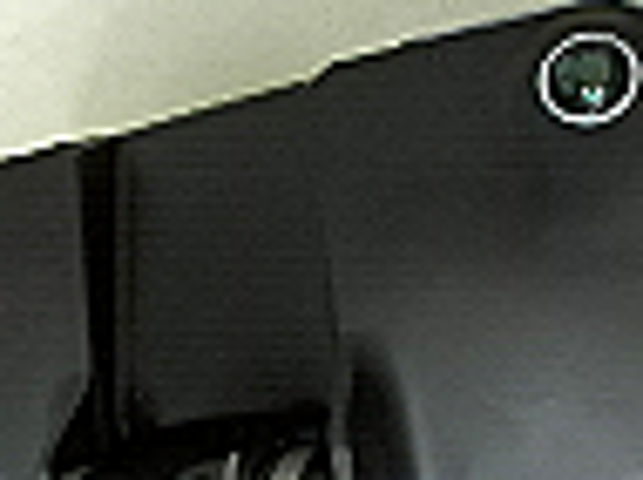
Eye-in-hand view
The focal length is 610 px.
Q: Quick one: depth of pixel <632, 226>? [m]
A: about 0.343 m
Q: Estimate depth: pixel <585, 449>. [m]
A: about 0.341 m
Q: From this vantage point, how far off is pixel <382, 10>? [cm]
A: about 68.0 cm
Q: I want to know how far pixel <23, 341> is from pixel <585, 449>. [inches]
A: about 15.7 in
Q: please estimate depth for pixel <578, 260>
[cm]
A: about 35.0 cm
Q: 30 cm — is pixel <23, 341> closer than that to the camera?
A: no
